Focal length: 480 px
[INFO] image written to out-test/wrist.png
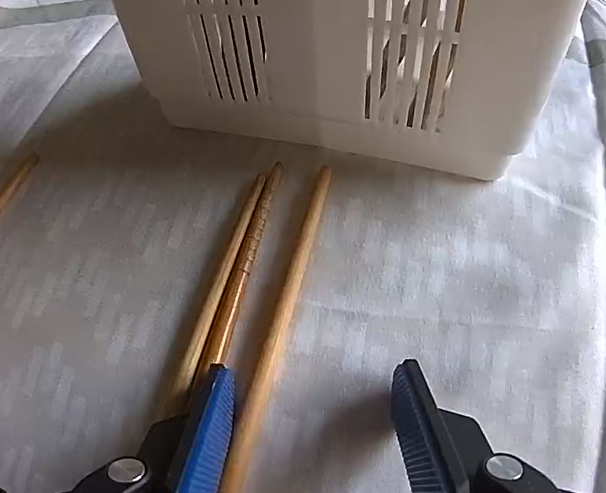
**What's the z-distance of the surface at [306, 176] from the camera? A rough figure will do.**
16 cm

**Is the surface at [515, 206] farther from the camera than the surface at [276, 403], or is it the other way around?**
the surface at [515, 206]

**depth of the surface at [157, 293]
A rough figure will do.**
14 cm

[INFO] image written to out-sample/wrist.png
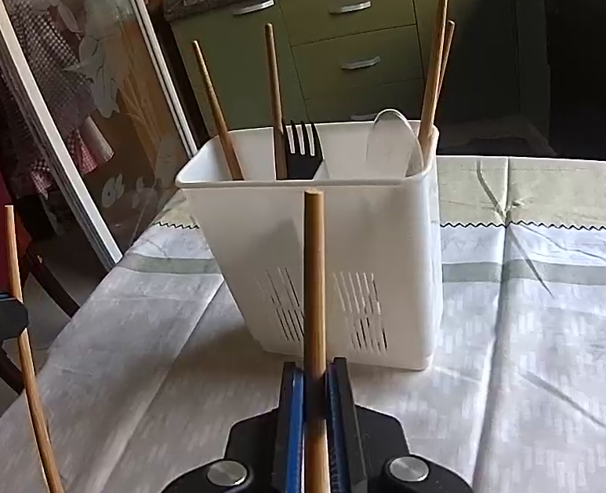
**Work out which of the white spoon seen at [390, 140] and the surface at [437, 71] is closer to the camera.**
the surface at [437, 71]

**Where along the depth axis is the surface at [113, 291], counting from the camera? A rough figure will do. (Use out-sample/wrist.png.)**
47 cm

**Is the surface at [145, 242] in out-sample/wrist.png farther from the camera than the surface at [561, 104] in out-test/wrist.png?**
yes

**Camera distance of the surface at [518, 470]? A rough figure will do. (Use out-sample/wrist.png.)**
24 cm

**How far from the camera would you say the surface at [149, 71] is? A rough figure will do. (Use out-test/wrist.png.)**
15 cm

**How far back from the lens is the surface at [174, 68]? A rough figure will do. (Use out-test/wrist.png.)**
15 cm

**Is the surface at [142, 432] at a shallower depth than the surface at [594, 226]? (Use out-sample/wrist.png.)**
yes

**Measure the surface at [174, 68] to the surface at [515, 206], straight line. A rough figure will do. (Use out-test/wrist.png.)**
12 cm

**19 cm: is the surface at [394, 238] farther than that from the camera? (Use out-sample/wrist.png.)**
yes

